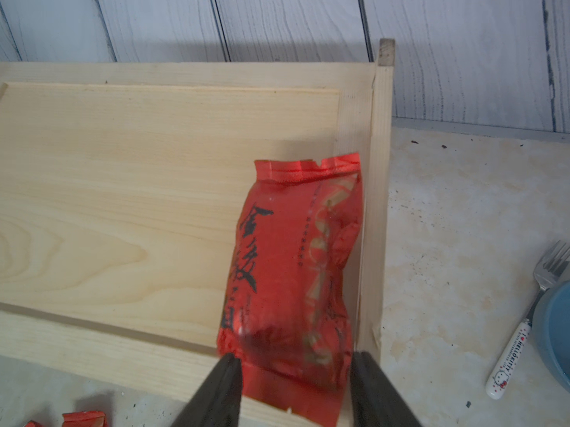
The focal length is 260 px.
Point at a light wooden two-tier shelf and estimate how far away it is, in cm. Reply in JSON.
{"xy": [110, 203], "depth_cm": 16.4}
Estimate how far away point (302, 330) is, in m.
0.09
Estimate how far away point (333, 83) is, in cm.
16.1
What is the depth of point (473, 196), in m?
0.34
